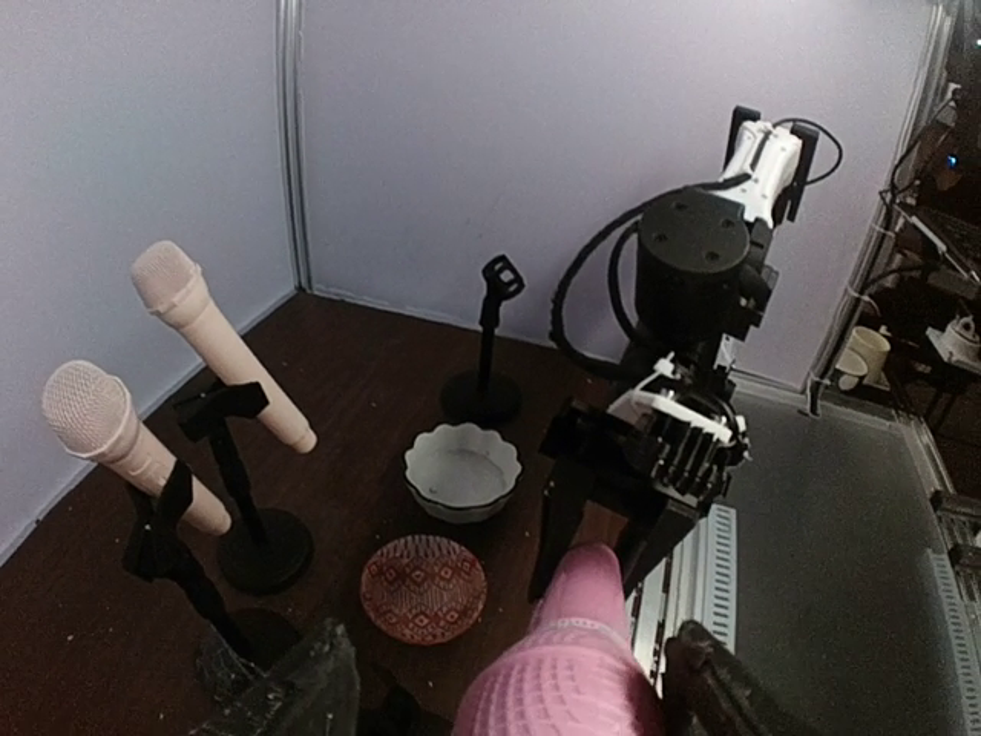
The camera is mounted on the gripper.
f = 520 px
is the white scalloped bowl seen at column 462, row 468 over 0.058 m wide
(1) No (2) Yes
(2) Yes

Tell me how far into the scene the red dish seen at column 423, row 583 sits, measured from the camera.
(1) 0.49 m (2) 0.05 m (3) 0.23 m (4) 0.11 m
(1) 0.49 m

Find which of the pink microphone seen at column 169, row 279 and the white scalloped bowl seen at column 462, row 468 lies farther from the camera.
(1) the pink microphone (2) the white scalloped bowl
(2) the white scalloped bowl

